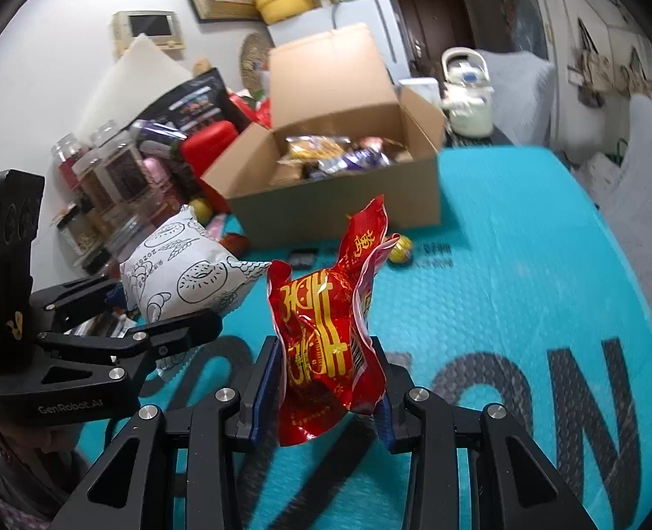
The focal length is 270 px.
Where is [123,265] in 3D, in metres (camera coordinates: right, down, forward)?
(-0.123, -0.001, 0.128)

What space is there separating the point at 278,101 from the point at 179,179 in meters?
0.248

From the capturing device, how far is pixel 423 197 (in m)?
0.261

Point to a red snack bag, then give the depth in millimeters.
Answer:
(328, 337), 104 millimeters

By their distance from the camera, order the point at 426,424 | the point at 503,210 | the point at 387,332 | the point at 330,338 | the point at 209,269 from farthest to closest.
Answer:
the point at 503,210 > the point at 387,332 > the point at 209,269 > the point at 330,338 > the point at 426,424

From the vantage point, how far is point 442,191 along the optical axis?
1.065ft

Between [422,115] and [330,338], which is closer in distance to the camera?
[330,338]

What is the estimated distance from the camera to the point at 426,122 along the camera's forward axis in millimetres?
256

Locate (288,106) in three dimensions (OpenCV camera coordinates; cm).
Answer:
(-6.9, -29.6, 43.1)

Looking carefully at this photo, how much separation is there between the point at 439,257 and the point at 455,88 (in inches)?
15.80

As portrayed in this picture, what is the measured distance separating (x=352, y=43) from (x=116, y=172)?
0.494 meters

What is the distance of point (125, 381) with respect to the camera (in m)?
0.071

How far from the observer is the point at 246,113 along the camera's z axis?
0.445 metres

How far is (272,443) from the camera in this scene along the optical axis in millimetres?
162

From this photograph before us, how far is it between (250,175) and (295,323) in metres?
0.295

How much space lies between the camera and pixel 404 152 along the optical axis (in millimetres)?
385

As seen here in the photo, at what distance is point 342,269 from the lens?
12.5 centimetres
